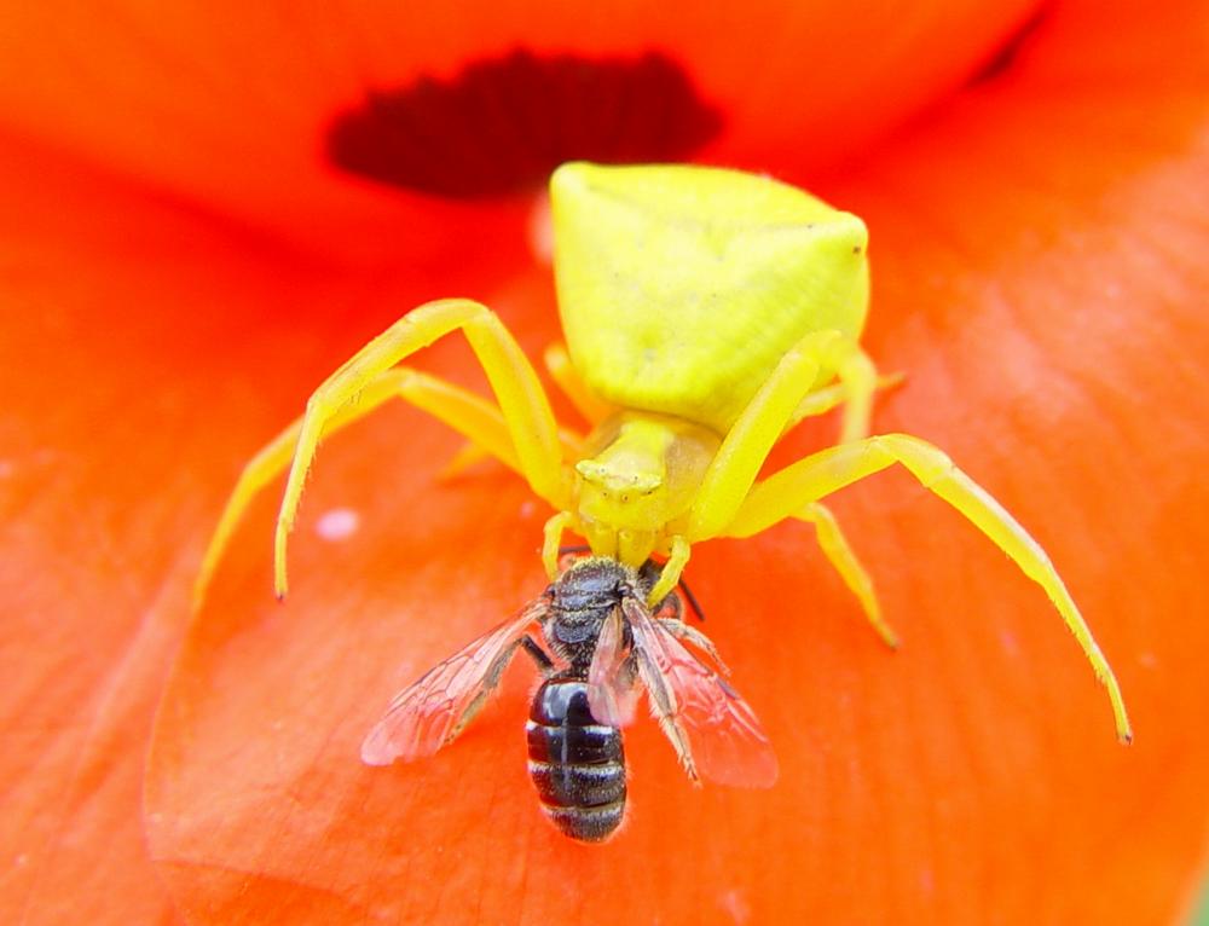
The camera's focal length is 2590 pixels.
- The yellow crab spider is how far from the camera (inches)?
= 2.3
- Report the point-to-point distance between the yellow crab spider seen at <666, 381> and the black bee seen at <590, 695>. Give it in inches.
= 0.4
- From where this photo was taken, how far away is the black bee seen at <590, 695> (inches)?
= 2.0
